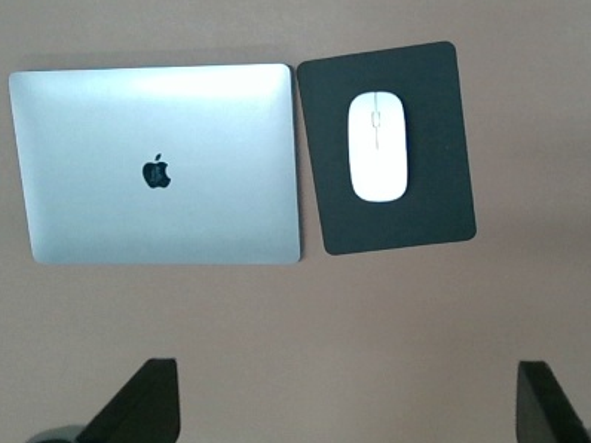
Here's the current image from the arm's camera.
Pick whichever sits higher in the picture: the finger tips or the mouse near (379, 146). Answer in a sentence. In the picture, the mouse near (379, 146) appears higher than the finger tips.
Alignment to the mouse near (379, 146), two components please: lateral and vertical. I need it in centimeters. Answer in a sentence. Translate 0.6 cm right and 5.2 cm up.
